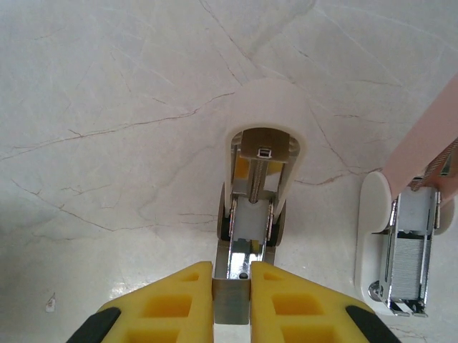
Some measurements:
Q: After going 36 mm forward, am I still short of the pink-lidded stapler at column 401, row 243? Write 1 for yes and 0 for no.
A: 0
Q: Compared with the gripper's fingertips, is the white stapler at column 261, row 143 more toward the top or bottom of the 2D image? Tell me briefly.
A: The white stapler at column 261, row 143 is closer to the top edge than the gripper's fingertips.
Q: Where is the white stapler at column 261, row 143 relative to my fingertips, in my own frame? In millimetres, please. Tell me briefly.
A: Go 8 mm right, 45 mm up and 5 mm forward.
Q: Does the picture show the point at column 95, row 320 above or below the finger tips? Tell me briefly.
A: In the picture, the point at column 95, row 320 is below the finger tips.
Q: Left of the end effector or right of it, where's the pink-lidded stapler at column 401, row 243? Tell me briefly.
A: Easy: right.
